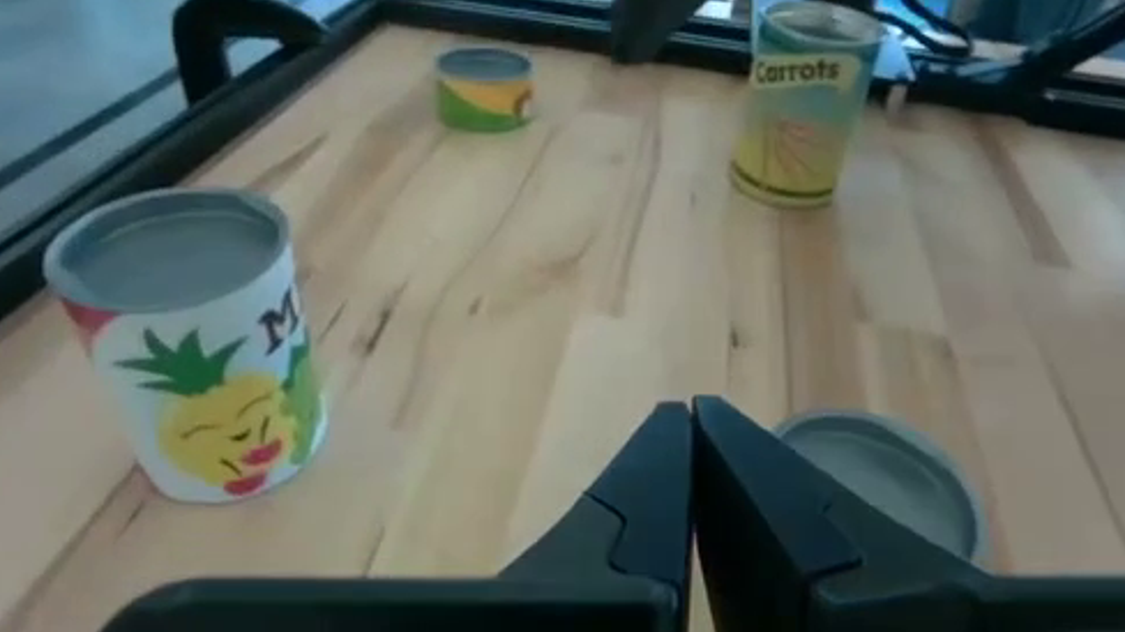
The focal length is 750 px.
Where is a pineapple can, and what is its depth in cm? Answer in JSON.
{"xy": [167, 268], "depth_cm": 21.9}
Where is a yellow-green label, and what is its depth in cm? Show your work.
Location: (782, 70)
Opposite edges: (750, 71), (856, 71)
Span in the image = 856 − 750 = 106 px
True span ≈ 5.6 cm
Depth = focal length × true span / span in the image = 750 × 5.6 / 106 = 39.6 cm
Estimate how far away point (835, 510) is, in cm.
7.0
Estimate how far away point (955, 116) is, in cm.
57.1
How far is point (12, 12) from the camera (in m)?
2.657
